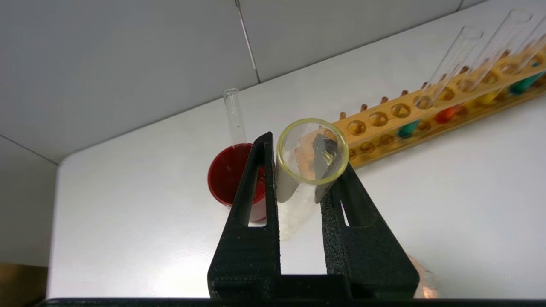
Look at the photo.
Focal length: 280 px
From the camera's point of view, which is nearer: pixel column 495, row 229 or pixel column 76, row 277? Pixel column 495, row 229
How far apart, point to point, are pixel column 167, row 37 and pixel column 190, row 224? 269mm
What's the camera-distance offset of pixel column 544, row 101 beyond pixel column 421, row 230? 58mm
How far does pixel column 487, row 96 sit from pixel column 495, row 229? 179mm
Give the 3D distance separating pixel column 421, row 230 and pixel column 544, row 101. 283mm
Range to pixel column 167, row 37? 384mm
